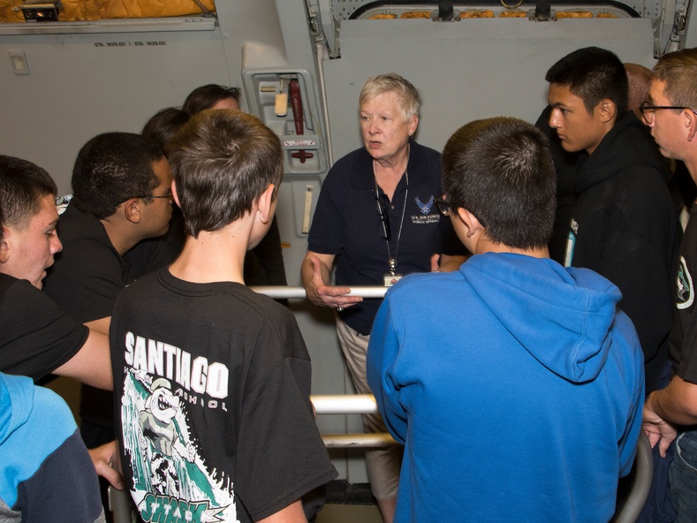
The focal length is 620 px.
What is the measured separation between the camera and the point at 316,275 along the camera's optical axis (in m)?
2.56

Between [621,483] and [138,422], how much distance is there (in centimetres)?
159

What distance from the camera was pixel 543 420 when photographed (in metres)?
1.18

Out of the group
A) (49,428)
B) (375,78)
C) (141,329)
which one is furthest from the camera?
(375,78)

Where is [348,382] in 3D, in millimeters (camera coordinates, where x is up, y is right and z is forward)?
(-716, 2, 3651)

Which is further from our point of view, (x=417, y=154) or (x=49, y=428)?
(x=417, y=154)

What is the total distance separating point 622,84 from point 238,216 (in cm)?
155

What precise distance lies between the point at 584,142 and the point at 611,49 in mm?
905

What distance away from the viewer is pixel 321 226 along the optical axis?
268 cm

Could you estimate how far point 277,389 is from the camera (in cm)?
121

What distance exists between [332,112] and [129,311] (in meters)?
1.95

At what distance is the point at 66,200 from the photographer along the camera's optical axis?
7.78 feet

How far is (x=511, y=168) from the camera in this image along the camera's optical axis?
4.38 feet

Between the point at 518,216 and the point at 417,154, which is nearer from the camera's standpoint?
the point at 518,216

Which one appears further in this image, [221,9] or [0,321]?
[221,9]

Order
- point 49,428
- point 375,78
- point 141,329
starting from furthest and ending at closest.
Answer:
point 375,78 > point 141,329 > point 49,428

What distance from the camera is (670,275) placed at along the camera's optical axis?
1.90 m

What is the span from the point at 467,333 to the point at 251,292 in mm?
446

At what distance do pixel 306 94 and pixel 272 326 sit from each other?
2.03m

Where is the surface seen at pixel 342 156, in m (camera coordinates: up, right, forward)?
(0.51, -0.03, 3.01)

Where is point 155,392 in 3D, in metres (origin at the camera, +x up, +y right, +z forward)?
(-0.27, -0.40, 1.32)

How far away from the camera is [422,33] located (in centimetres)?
288

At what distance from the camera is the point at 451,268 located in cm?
249
